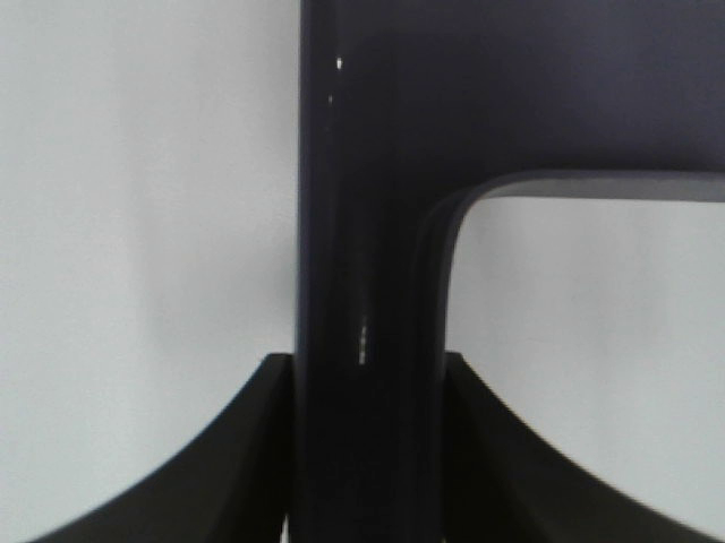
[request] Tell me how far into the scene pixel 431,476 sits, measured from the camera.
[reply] About 12.2cm from the camera.
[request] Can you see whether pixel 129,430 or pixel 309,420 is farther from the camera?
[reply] Pixel 129,430 is more distant.
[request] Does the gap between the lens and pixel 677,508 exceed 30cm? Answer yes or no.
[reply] no
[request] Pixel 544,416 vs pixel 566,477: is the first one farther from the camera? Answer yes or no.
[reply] yes
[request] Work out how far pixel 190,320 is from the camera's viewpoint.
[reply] It's roughly 19.3cm from the lens.
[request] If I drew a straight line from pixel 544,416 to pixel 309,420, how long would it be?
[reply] Around 11.4cm, point to point.
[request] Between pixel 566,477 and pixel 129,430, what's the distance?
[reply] Approximately 16.8cm.
